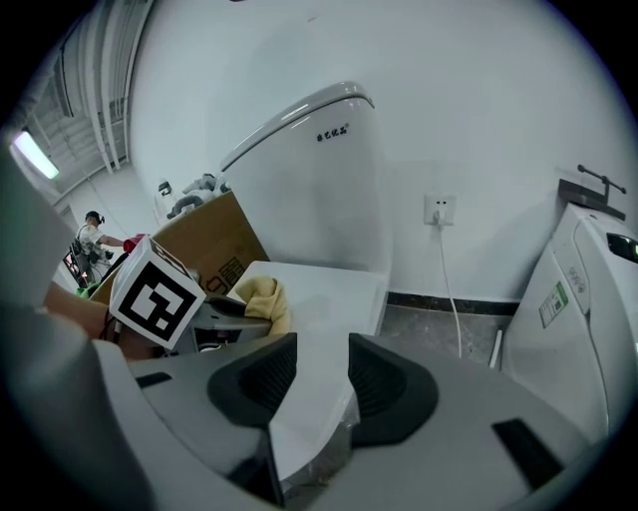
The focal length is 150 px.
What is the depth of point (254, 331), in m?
0.18
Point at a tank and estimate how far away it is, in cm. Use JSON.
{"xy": [306, 178], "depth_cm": 24.0}
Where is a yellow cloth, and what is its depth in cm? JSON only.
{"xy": [262, 293], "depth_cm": 21.4}
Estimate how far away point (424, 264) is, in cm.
46.6
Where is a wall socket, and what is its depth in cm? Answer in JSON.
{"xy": [435, 203], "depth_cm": 33.8}
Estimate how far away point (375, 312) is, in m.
0.24
